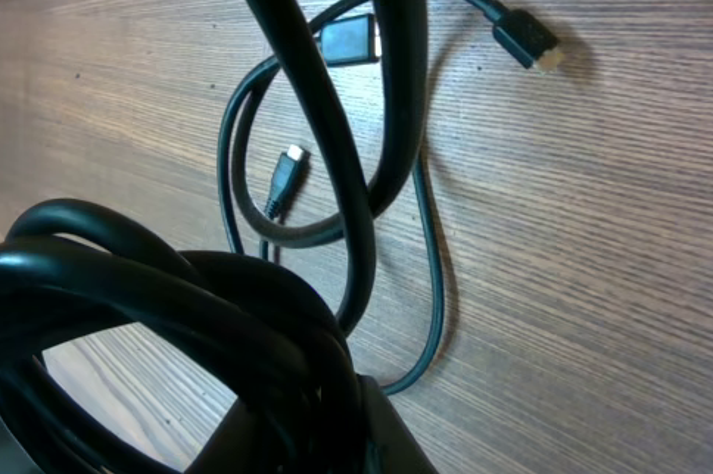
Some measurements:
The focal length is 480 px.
1. Please report the distance between the lens and the small plug seen at <522, 34>. Measure in cm. Leave out the unit.
19
2. From end to end, how long is the small plug seen at <522, 34> (cm)? Leave out the unit.
3
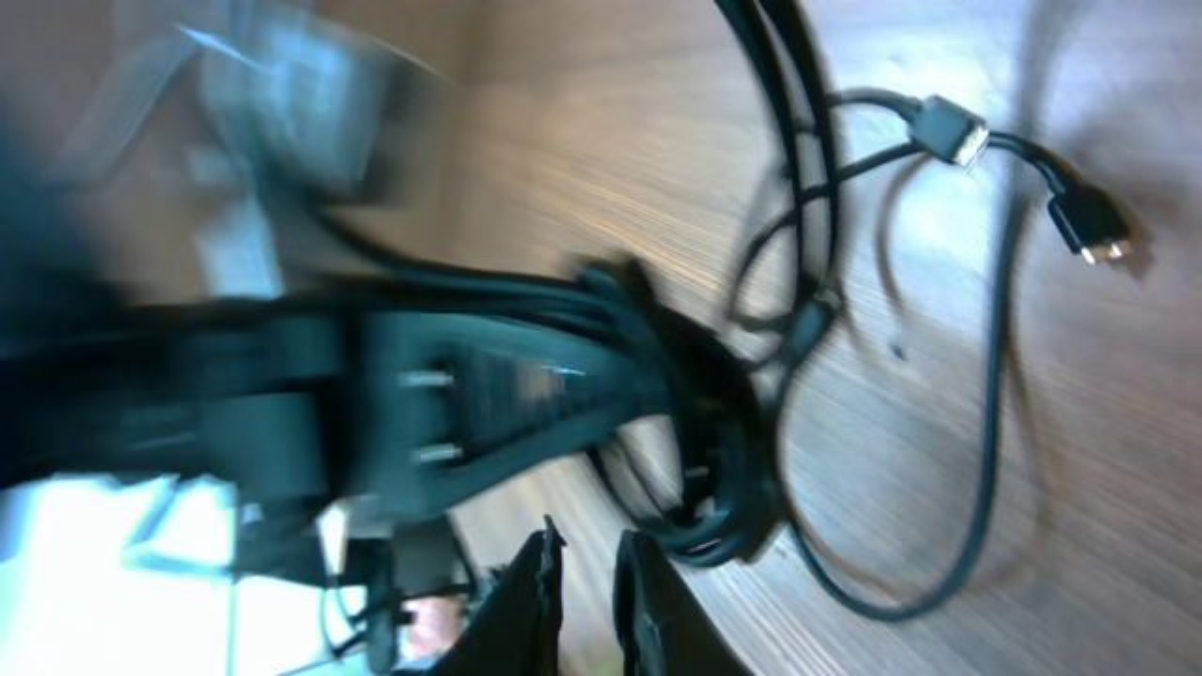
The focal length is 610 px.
3. Please report the distance between the lens and the plug seen at <1086, 216>. Measure in cm. Leave out the unit.
20
4. From end to end, how long is the plug seen at <1086, 216> (cm)? Leave out the unit.
3
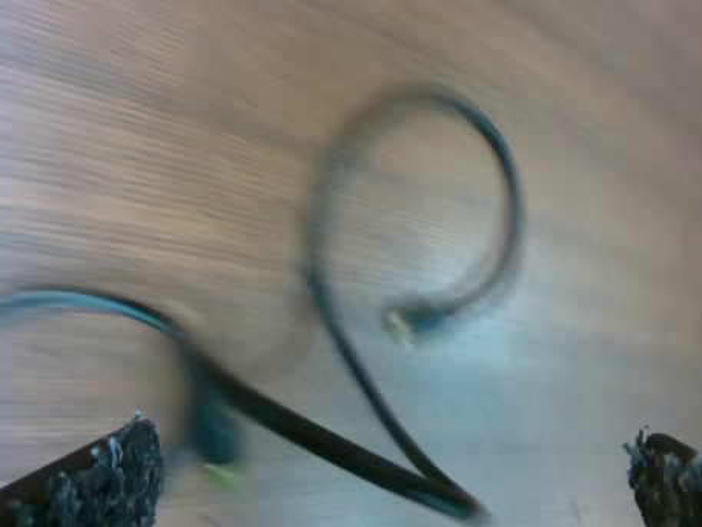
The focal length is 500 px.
5. Please report the distance between the lens and the small plug seen at <417, 317>. Measure in cm. Leave out the unit.
24
